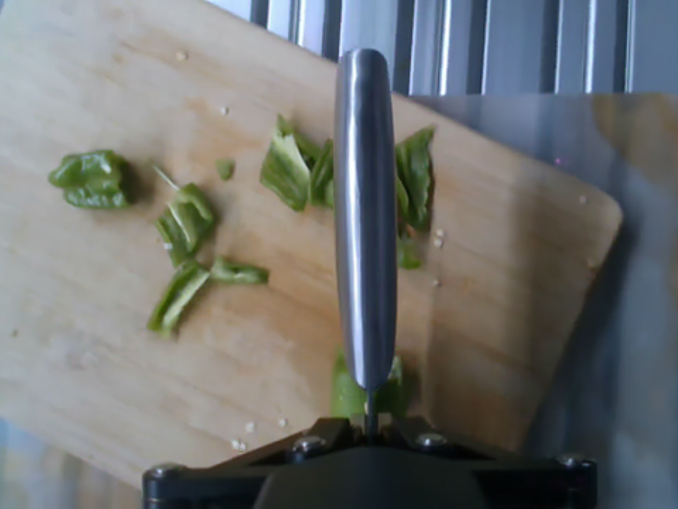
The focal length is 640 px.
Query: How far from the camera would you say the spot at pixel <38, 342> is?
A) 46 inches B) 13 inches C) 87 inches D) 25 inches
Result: B
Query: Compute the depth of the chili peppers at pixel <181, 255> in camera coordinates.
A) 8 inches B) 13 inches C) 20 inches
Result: B
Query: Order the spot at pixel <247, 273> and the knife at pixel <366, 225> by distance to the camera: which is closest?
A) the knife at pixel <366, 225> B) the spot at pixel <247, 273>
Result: A
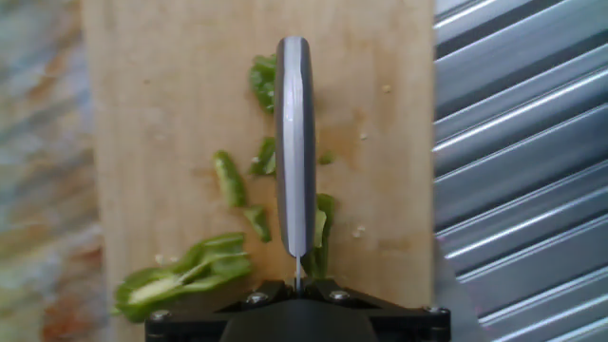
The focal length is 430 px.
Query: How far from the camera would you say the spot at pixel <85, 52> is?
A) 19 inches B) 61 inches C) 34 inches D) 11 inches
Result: D
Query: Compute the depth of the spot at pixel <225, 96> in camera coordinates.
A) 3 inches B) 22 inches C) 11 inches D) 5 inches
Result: C
